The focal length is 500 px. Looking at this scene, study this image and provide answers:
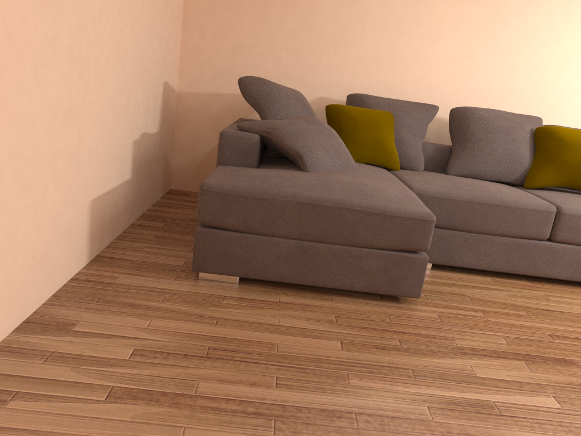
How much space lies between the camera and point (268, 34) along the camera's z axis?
439cm

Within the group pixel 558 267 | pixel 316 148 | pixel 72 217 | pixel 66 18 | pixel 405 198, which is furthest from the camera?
pixel 558 267

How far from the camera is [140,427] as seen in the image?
158 cm

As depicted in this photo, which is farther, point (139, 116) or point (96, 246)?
point (139, 116)

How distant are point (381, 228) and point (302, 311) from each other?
1.98 ft

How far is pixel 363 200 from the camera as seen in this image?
2.67m

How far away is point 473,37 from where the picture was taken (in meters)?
4.40

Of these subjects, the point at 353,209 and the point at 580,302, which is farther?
the point at 580,302

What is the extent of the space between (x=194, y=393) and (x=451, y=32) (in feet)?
12.6

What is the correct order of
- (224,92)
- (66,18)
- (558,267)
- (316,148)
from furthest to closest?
(224,92), (558,267), (316,148), (66,18)

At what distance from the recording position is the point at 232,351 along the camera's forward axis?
2.09 m

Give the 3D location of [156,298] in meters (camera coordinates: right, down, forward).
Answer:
(-0.66, 0.39, 2.47)

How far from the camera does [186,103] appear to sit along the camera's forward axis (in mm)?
4533

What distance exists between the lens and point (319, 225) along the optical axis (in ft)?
8.70

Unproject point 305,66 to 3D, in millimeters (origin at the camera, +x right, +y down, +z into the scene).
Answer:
(133, -1338, 4453)

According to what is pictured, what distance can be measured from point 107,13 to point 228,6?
192 centimetres

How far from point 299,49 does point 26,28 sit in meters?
2.89

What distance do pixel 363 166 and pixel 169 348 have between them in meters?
2.16

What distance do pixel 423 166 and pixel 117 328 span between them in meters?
2.76

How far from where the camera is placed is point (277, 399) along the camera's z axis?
5.95ft

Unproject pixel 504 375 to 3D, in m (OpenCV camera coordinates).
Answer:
(0.93, 0.68, 2.19)

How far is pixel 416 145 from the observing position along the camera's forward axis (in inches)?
159

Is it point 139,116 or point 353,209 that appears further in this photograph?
point 139,116
